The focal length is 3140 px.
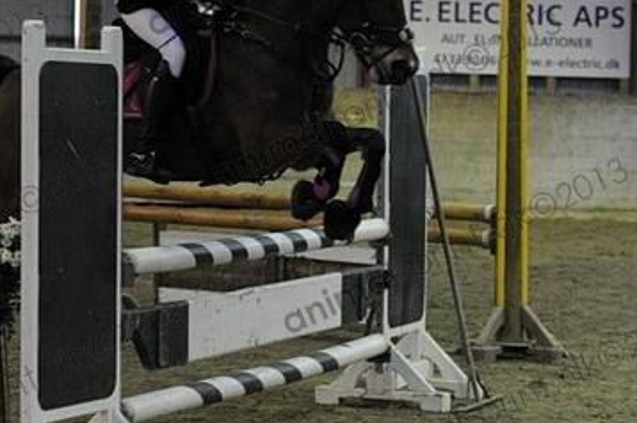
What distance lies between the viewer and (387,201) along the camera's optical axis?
12.0 metres

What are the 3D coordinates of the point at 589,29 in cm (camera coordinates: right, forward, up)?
(308, 3570, 207)

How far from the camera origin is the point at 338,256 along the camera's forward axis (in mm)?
14978

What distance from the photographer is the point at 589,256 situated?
2430cm

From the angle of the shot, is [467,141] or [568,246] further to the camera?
[467,141]

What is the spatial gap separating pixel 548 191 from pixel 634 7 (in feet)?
13.4

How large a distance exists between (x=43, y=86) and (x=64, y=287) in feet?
1.75

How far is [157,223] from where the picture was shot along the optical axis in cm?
1586

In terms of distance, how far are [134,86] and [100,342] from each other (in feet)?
9.32

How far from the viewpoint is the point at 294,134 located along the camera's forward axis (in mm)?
10593

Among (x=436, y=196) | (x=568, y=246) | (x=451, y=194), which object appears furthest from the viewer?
(x=451, y=194)

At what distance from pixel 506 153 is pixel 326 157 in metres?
3.34

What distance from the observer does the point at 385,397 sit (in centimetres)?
1208

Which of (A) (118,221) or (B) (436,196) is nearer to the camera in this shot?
(A) (118,221)

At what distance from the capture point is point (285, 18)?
10.9 metres

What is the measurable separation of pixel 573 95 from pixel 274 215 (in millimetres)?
18349

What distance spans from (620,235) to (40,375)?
2094 centimetres

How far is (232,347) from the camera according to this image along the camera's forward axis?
31.8 ft

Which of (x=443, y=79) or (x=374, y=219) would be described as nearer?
(x=374, y=219)

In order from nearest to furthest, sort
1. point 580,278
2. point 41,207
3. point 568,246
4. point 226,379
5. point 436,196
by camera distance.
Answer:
1. point 41,207
2. point 226,379
3. point 436,196
4. point 580,278
5. point 568,246

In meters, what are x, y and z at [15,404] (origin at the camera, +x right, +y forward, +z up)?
(-1.16, 11.95, -0.74)

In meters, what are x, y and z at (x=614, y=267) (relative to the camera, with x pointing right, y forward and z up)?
(2.14, 22.79, -0.40)

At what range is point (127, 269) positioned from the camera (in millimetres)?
8634
